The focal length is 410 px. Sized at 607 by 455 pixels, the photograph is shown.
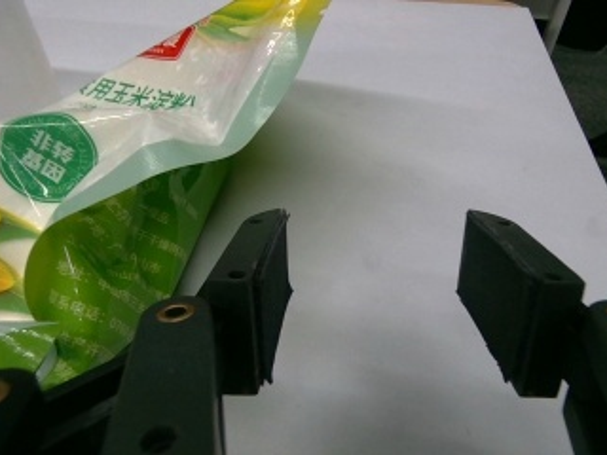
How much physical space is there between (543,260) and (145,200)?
0.117m

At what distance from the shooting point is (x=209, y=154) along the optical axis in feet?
0.371

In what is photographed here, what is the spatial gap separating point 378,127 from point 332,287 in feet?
0.338

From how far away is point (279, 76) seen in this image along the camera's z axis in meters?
0.122

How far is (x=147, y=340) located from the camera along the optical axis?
64 millimetres

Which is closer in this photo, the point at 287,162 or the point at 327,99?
the point at 287,162

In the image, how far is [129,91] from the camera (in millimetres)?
160

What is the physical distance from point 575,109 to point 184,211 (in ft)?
5.349

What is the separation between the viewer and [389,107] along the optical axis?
0.746ft

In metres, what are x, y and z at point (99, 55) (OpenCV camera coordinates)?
(-0.134, -0.114, 0.284)

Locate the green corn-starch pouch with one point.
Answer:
(99, 171)

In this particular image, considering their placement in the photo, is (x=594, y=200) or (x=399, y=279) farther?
(x=594, y=200)

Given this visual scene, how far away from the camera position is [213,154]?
0.114 m

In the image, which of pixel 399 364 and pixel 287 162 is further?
pixel 287 162

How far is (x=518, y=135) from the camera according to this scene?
0.669 ft

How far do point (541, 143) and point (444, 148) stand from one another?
5.1 centimetres

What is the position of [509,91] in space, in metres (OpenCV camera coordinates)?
(0.122, -0.081, 0.234)

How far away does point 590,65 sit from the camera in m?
1.585
